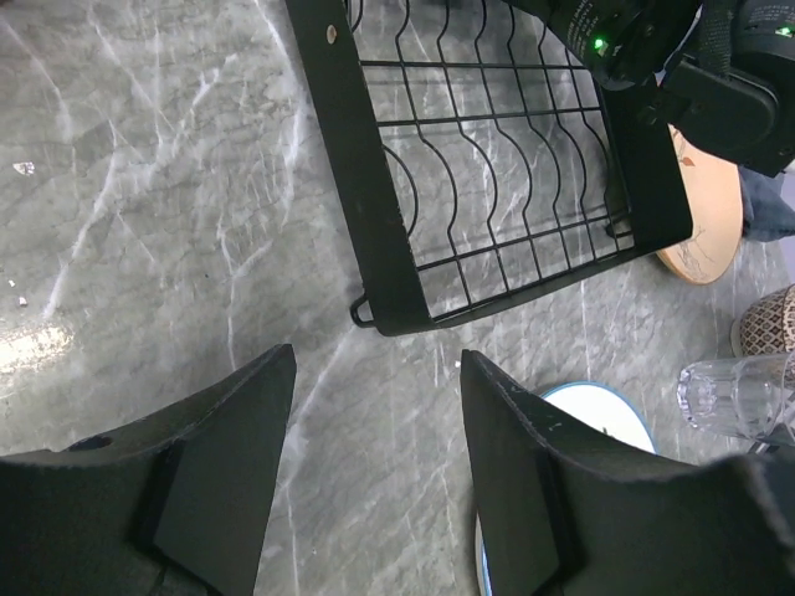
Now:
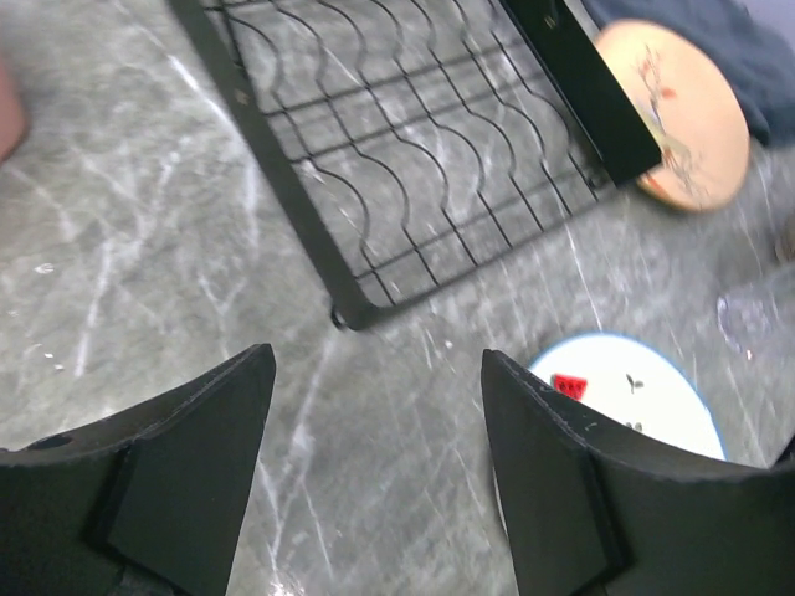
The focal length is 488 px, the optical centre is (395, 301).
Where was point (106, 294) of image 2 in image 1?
[100, 222]
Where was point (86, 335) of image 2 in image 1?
[65, 268]
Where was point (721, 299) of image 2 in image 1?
[684, 370]
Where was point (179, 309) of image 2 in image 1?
[187, 262]
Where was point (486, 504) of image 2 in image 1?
[459, 536]
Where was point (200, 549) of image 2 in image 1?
on the gripper
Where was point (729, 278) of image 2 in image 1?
[694, 351]
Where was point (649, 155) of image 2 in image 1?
[683, 226]
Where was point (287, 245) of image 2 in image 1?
[321, 216]
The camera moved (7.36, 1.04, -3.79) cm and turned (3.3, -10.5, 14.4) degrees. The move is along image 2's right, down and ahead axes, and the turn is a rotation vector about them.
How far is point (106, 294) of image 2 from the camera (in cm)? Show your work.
Match in image 1: (100, 222)
Lens distortion: small
Corrected for the turn = (100, 222) rotated by (-3.3, 10.5, -14.4) degrees = (205, 314)
Parallax in x = 205 − 106 = 99 px
Pixels from centre = 205 − 395 = -190 px
Depth = (focal length × move right − pixels from centre × move ahead) ÷ parallax = (488 × 7.36 − (-190) × (-3.79)) ÷ 99 = (3591.68 − 720.1) ÷ 99 = 2871.58 ÷ 99 = 29.0 cm
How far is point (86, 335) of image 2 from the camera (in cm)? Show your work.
Match in image 1: (65, 268)
Lens distortion: small
Corrected for the turn = (65, 268) rotated by (-3.3, 10.5, -14.4) degrees = (186, 362)
Parallax in x = 186 − 86 = 100 px
Pixels from centre = 186 − 395 = -209 px
Depth = (focal length × move right − pixels from centre × move ahead) ÷ parallax = (488 × 7.36 − (-209) × (-3.79)) ÷ 100 = (3591.68 − 792.11) ÷ 100 = 2799.57 ÷ 100 = 28.0 cm
